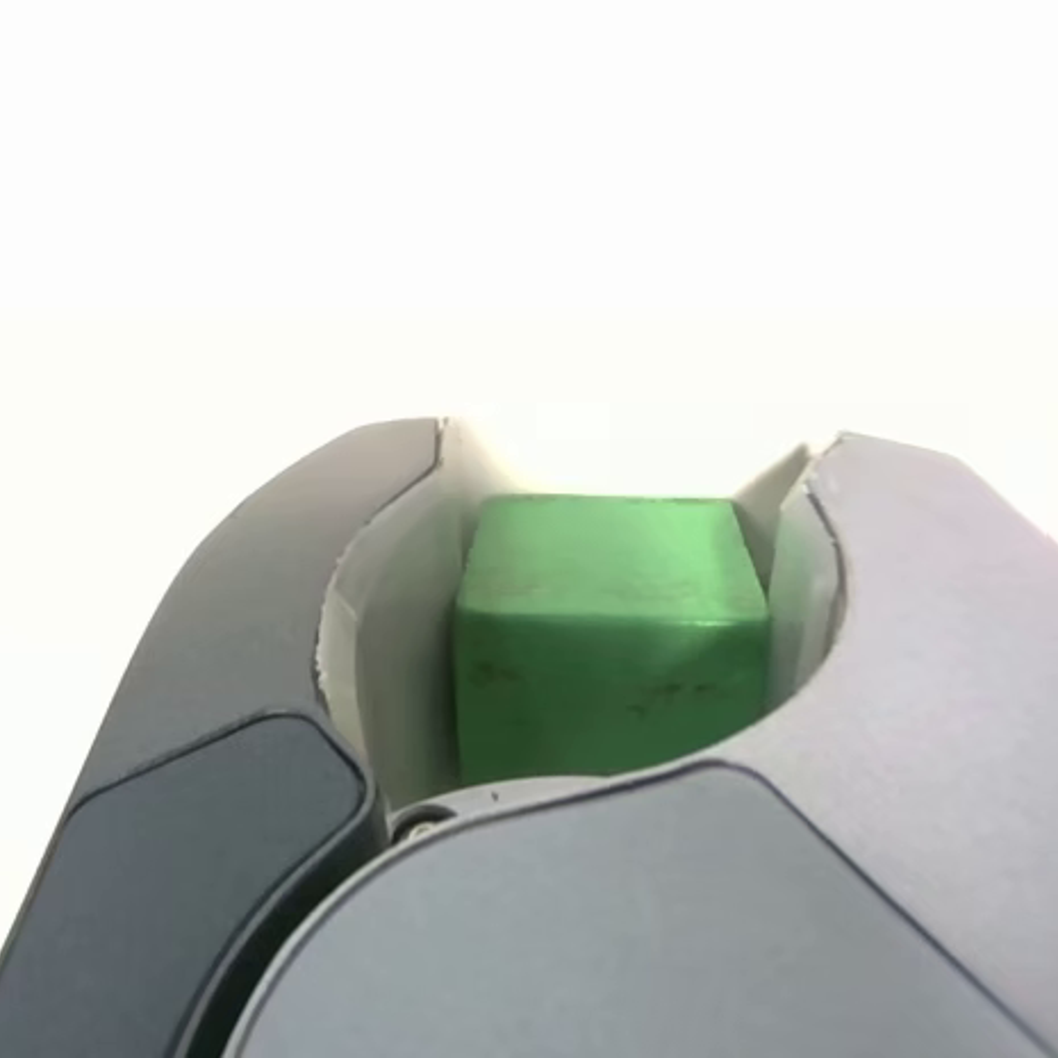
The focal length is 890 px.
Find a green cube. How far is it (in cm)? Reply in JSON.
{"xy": [670, 624], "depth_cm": 10.8}
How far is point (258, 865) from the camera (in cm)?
6.5
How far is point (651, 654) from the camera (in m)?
0.11
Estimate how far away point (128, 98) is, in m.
0.13
